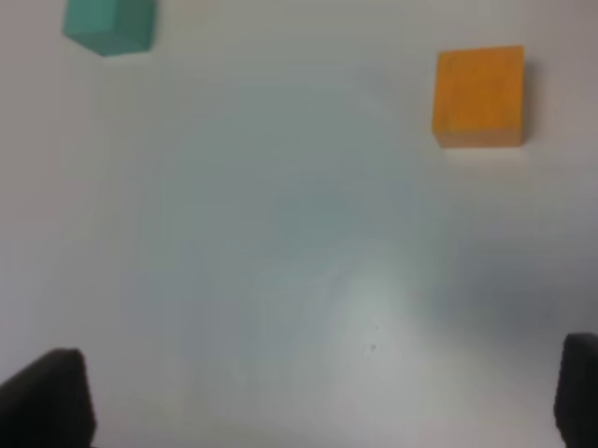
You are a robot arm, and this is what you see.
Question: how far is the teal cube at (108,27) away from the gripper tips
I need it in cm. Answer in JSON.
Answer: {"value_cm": 30.1}

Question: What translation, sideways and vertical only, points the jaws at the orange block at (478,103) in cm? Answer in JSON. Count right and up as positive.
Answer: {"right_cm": 8.2, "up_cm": 2.6}

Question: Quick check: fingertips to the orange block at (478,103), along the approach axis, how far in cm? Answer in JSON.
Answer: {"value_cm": 17.2}

